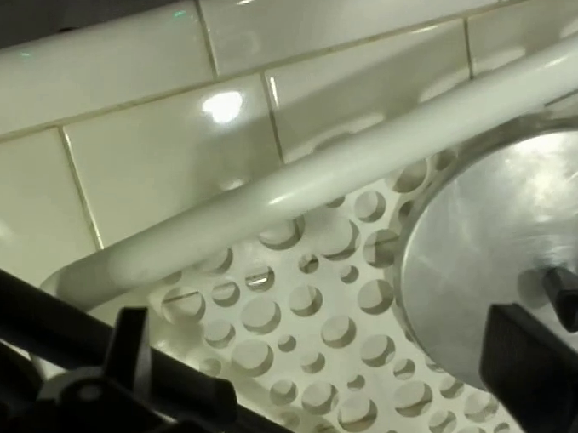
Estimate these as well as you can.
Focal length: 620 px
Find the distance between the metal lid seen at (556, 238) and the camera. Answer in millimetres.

336 mm.

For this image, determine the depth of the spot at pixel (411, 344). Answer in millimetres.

387 mm.

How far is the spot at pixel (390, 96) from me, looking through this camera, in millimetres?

360 mm.

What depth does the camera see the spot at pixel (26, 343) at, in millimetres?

201 mm.

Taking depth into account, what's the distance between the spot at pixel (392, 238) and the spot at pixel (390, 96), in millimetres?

79 mm.

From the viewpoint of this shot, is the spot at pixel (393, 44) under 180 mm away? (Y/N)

N.

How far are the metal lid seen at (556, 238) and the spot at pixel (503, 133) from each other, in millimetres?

59 mm.

